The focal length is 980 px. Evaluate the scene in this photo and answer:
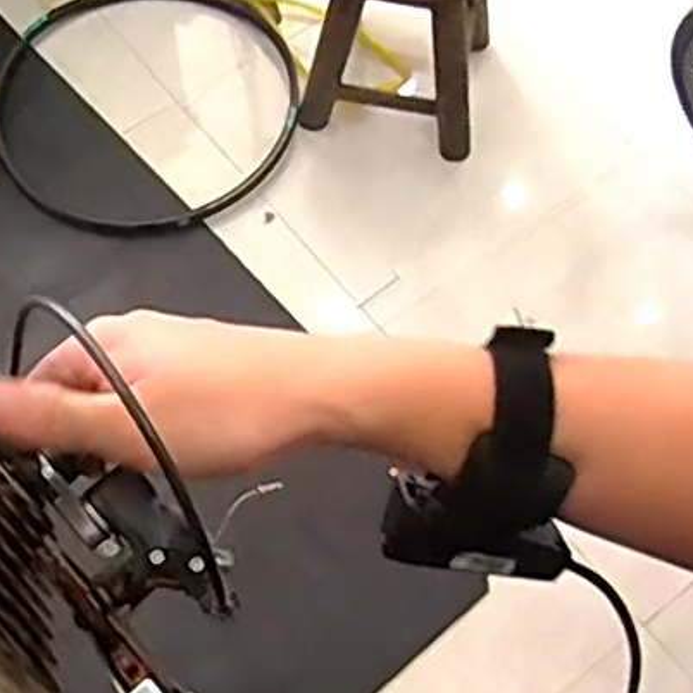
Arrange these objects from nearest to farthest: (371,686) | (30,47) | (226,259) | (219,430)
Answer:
(219,430) → (371,686) → (226,259) → (30,47)

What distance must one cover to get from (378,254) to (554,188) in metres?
0.35

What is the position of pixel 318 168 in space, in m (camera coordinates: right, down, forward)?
(-0.055, -0.331, 1.823)

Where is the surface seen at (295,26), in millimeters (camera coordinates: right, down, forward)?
(-107, -659, 2026)

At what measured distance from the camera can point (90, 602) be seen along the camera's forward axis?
392 millimetres

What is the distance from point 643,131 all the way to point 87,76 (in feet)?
3.45

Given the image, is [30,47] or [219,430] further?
[30,47]

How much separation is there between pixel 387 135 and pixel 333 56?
7.31 inches

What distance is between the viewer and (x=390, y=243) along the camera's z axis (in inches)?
73.27

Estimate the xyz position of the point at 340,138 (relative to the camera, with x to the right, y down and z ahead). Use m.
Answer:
(-0.014, -0.387, 1.836)

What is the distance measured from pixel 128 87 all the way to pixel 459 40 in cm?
64.7

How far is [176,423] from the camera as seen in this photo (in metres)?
0.34

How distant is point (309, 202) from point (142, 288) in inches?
13.65

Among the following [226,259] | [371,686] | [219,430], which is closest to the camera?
[219,430]

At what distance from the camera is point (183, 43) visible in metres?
2.40

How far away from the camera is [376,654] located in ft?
4.63

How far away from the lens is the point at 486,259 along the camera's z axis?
6.169 ft

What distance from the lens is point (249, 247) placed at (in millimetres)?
1716

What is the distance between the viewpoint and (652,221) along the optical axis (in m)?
1.84

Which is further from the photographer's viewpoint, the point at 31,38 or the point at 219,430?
the point at 31,38

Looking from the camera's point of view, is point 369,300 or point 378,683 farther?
point 369,300

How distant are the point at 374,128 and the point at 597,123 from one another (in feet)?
1.31

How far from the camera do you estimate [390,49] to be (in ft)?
6.34
